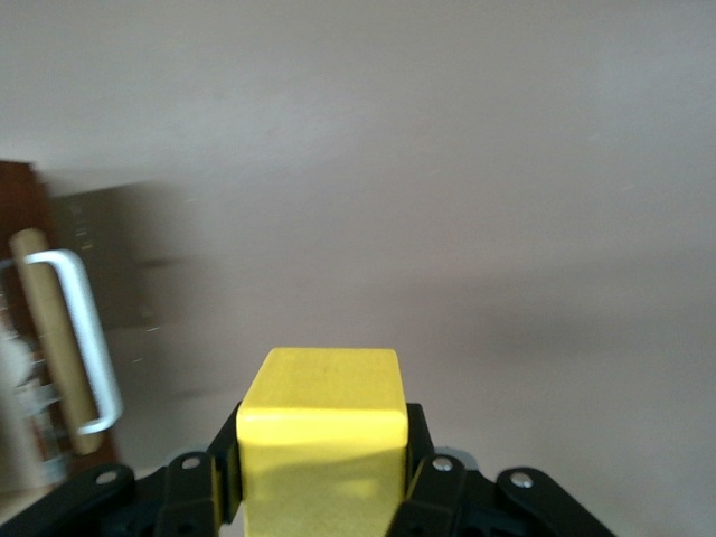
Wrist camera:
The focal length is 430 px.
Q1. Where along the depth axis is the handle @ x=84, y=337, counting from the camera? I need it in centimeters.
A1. 36.5 cm

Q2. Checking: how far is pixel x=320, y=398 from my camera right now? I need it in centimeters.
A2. 13.8 cm

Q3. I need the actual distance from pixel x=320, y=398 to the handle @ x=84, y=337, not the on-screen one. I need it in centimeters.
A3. 31.7 cm

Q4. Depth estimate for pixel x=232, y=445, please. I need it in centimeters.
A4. 13.0 cm

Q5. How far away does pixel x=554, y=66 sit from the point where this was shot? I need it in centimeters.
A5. 45.0 cm

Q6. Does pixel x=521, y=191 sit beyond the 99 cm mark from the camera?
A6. Nope

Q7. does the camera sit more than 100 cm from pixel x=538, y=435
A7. Nope

